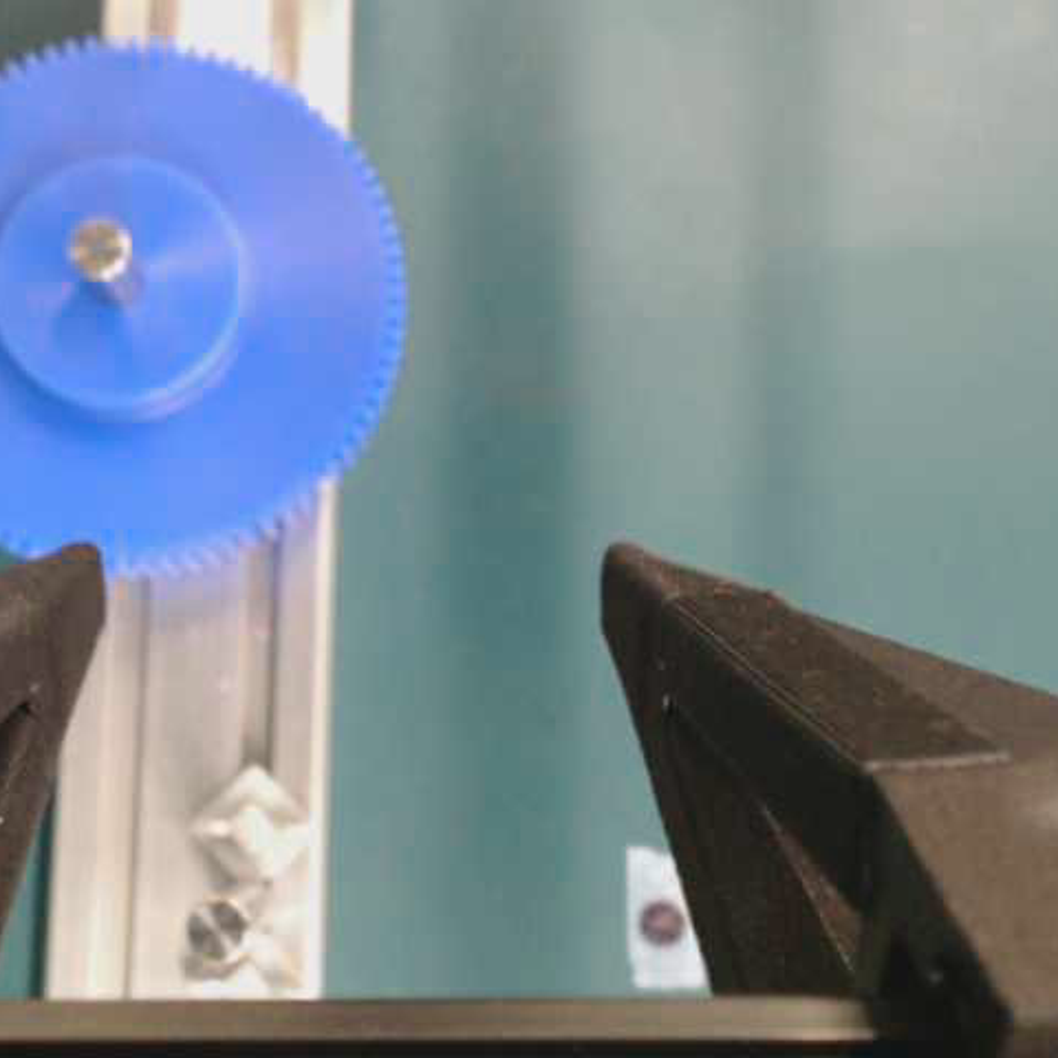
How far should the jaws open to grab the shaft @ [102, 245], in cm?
approximately 1.2 centimeters
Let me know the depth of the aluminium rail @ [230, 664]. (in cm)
approximately 32.9 centimeters
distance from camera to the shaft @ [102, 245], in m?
approximately 0.281 meters
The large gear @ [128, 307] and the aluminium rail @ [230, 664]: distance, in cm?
approximately 8.7 centimeters
